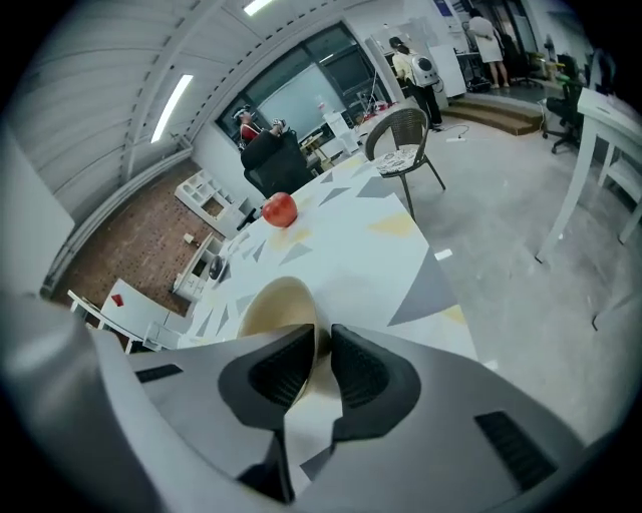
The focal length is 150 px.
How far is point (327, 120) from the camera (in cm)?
233.6
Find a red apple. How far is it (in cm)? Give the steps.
Location: (281, 209)
Edge pixels: (268, 223), (292, 199)
Apparent size = sqrt((292 - 268)**2 + (223 - 199)**2) = 34 px
Actual size ~ 7.6 cm
Distance = focal length * actual size / apparent size = 150 * 7.6 / 34 = 33.5 cm
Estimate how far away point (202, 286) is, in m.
2.072
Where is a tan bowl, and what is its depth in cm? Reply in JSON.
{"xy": [270, 307], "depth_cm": 15.0}
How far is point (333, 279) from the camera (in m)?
0.175
